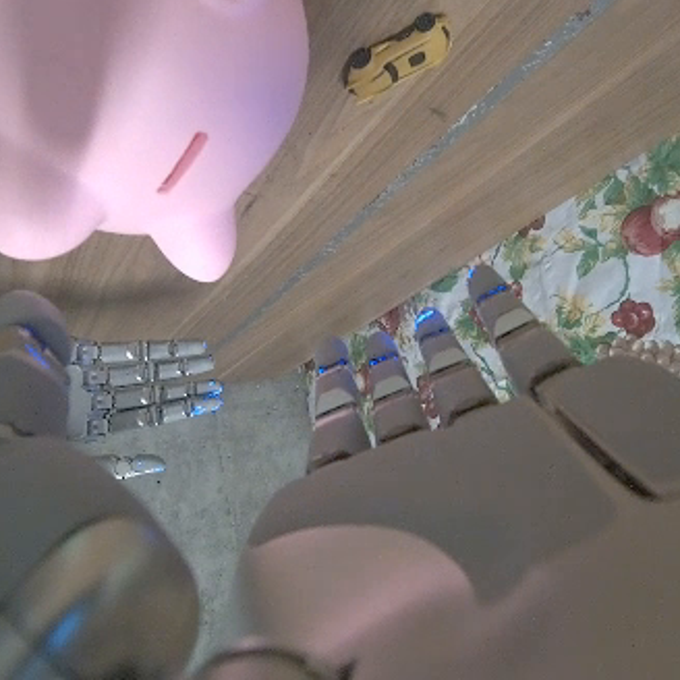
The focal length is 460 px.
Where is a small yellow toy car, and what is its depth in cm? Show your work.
Pixel: (397, 52)
Opposite edges: (345, 84), (448, 30)
Size in the image = √((448 - 345)² + (84 - 30)²) = 116 px
Actual size ≈ 7.0 cm
Depth = focal length · actual size / size in the image = 460 · 7.0 / 116 = 27.8 cm
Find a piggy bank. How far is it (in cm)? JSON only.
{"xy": [129, 90], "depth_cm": 14.6}
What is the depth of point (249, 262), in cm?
51.0
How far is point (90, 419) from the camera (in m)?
0.405
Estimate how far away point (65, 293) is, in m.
0.459
